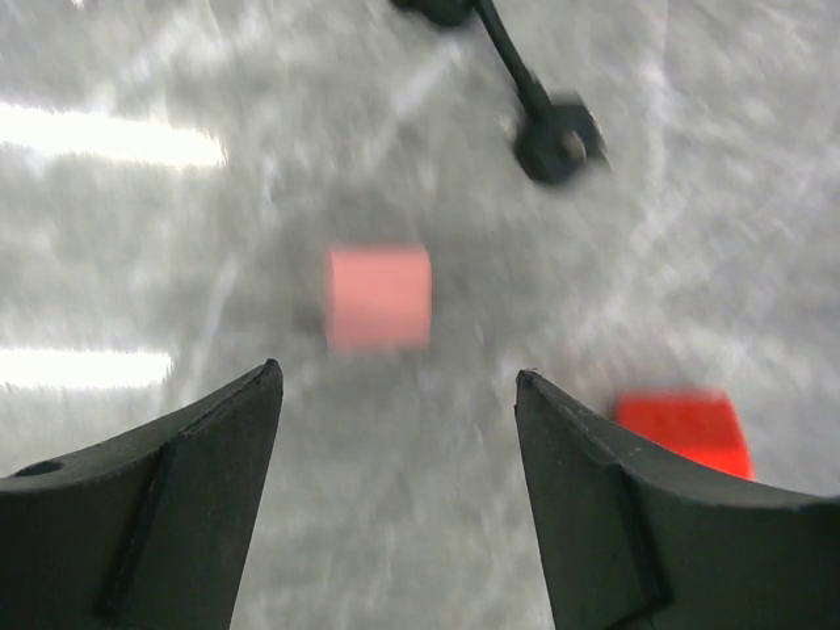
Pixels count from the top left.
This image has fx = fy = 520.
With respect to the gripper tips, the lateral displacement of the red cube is 14.2 cm right.
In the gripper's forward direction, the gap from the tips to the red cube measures 4.5 cm.
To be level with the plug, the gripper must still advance 12.6 cm.
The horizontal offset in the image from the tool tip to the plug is 6.4 cm right.
